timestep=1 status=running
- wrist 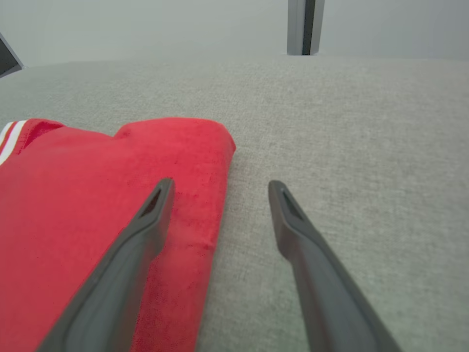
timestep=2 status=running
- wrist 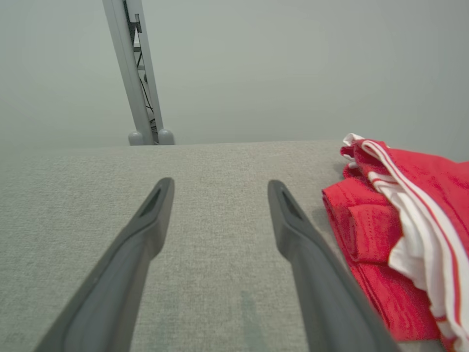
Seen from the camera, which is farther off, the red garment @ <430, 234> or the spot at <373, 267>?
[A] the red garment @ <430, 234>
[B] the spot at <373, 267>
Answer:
B
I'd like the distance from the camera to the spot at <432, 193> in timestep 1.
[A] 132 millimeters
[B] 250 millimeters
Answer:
A
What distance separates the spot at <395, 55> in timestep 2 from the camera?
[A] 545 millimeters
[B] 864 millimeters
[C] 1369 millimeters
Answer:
A
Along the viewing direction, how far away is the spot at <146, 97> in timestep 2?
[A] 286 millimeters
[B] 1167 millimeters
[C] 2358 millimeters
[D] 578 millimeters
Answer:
D
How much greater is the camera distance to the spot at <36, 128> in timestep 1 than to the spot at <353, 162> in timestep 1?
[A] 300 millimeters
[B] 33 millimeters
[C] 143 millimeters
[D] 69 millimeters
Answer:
B
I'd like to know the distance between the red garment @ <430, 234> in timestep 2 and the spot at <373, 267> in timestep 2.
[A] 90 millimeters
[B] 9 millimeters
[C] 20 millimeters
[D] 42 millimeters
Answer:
D
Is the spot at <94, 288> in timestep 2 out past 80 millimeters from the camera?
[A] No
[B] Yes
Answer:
A
